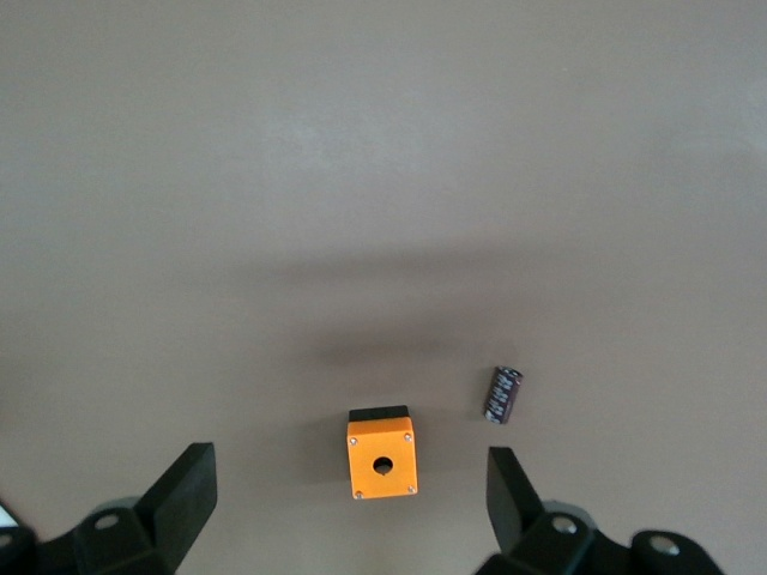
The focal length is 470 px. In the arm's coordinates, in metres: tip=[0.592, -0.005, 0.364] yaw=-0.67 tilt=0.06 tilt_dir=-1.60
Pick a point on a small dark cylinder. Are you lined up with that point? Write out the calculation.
Small dark cylinder: pixel (502, 393)
Going straight down, the gripper lands at: (361, 288)
Gap right in the picture ≈ 0.159 m
Gap up in the picture ≈ -0.122 m
Picture right, in the arm's axes = (cos(yaw), sin(yaw)) = (cos(-0.67), sin(-0.67)) = (0.784, -0.621)
Picture up, in the arm's axes = (-sin(yaw), cos(yaw)) = (0.621, 0.784)
Move = gap right × picture right + gap up × picture up = 0.159 × (0.784, -0.621) + (-0.122) × (0.621, 0.784) = (0.049, -0.194) m
New position = tip + move = (0.592, -0.005) + (0.049, -0.194) = (0.641, -0.199) m
Length of the move = √(0.049² + (-0.194)²) = 0.200 m
Lined up (within 0.02 m)? 0.200 ≥ 0.02, so no
